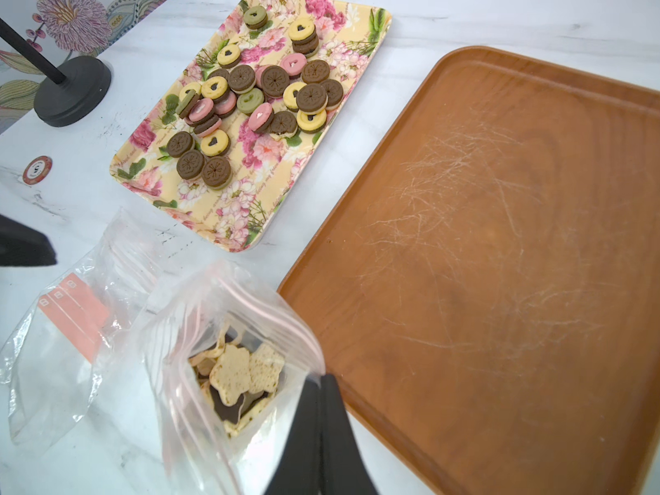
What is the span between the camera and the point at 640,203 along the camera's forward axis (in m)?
0.202

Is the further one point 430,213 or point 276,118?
point 276,118

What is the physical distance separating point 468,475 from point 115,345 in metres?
0.283

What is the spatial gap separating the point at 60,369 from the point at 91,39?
48.5 centimetres

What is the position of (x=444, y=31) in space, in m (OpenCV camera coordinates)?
(0.122, -0.215, 0.292)

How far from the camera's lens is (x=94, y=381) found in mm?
232

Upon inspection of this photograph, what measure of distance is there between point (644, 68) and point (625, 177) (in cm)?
10.9

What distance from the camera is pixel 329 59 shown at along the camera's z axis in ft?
0.996

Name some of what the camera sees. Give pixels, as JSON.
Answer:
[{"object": "clear ziploc bag", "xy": [208, 326]}]

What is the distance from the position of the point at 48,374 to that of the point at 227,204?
0.210 meters

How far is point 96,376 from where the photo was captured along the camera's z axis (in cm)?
23.3

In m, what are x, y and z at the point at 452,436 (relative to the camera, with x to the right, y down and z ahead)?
(0.075, 0.108, 0.178)

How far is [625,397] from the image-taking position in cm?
16.9

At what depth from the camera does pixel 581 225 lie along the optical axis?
0.204 m

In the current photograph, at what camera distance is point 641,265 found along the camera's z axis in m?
0.190

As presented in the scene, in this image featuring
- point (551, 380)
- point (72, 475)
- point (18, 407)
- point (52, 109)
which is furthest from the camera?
point (52, 109)

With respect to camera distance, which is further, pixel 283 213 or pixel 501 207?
pixel 283 213

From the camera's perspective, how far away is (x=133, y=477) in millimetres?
203
